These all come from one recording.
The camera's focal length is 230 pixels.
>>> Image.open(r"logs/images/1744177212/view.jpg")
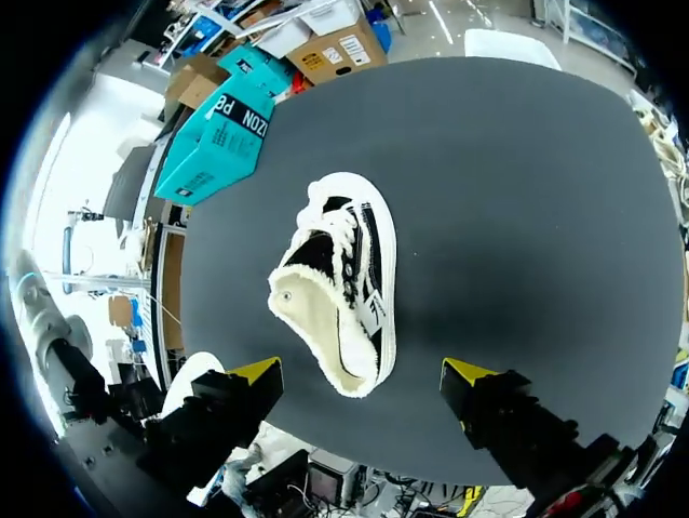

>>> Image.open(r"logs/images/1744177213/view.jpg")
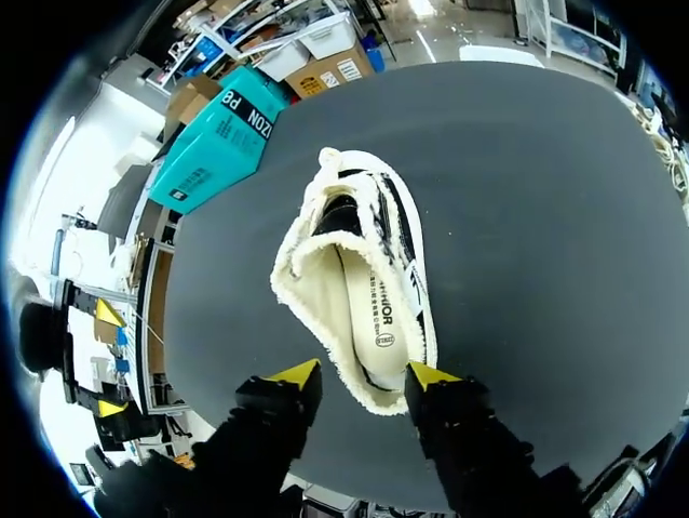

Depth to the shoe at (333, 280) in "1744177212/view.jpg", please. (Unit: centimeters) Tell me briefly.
I'd say 18.0 centimeters.
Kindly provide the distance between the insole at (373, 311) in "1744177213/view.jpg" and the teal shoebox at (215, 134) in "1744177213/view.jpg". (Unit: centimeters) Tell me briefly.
The distance is about 38.3 centimeters.
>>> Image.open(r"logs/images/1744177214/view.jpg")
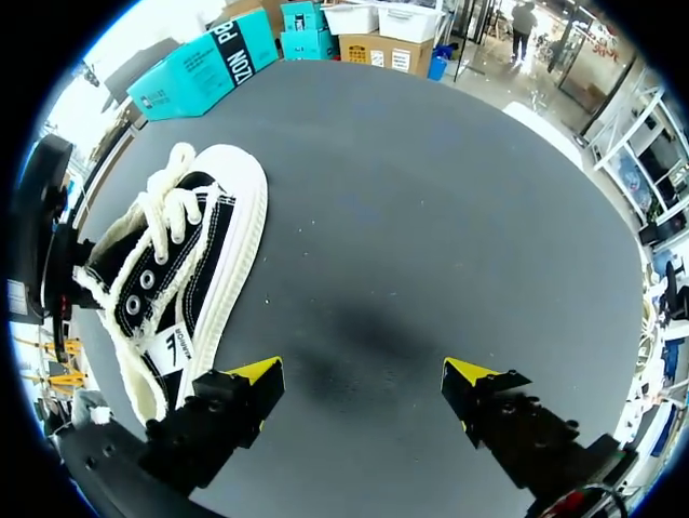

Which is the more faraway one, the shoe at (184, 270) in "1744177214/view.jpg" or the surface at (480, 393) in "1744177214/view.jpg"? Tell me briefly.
The shoe at (184, 270) in "1744177214/view.jpg" is further.
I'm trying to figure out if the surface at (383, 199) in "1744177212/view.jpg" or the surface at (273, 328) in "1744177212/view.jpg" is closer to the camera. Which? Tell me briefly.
Going with the surface at (383, 199) in "1744177212/view.jpg".
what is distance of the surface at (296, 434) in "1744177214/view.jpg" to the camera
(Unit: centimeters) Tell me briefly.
The surface at (296, 434) in "1744177214/view.jpg" sits about 13.3 centimeters away.
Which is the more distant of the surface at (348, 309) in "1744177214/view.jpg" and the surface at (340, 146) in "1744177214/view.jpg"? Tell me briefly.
Looks like the surface at (340, 146) in "1744177214/view.jpg".
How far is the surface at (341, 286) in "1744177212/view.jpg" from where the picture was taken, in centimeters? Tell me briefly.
The camera is 18.5 centimeters from the surface at (341, 286) in "1744177212/view.jpg".
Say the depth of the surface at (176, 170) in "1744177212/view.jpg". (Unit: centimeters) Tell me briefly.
36.6 centimeters.
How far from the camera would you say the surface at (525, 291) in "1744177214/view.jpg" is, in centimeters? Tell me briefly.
About 15.1 centimeters.
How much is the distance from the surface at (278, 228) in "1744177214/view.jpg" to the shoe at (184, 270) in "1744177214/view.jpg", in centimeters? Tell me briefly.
My estimate is 8.7 centimeters.
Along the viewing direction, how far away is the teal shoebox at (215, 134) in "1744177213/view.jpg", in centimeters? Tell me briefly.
30.7 centimeters or so.
